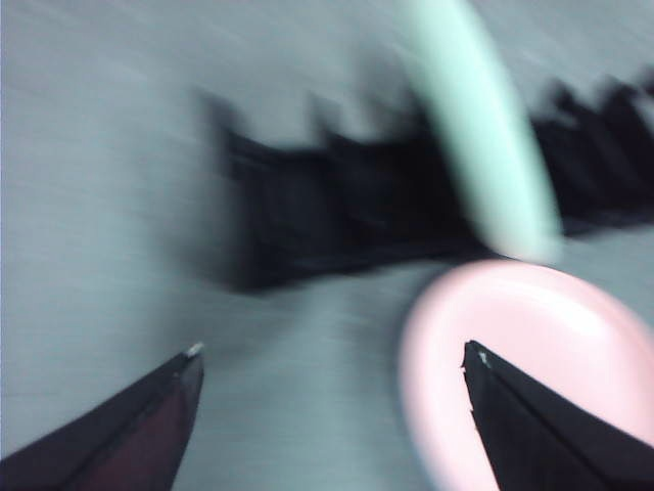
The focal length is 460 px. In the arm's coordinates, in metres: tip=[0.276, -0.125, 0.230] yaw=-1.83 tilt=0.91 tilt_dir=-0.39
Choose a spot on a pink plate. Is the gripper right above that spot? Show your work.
Pink plate: pixel (553, 324)
Where the gripper would land: (286, 459)
Gap right in the image ≈ 0.208 m
Gap up in the image ≈ 0.101 m
Image right, in the arm's axes = (cos(yaw), sin(yaw)) = (cos(-1.83), sin(-1.83)) = (-0.256, -0.967)
Image up, in the arm's axes = (-sin(yaw), cos(yaw)) = (0.967, -0.256)
Move = gap right · image right + gap up · image up = 0.208 · (-0.256, -0.967) + 0.101 · (0.967, -0.256) = (0.044, -0.227) m
New position = tip + move = (0.276, -0.125) + (0.044, -0.227) = (0.320, -0.352) m
Length of the move = √(0.044² + (-0.227)²) = 0.231 m
Lined up (within 0.02 m)? 0.231 ≥ 0.02, so no
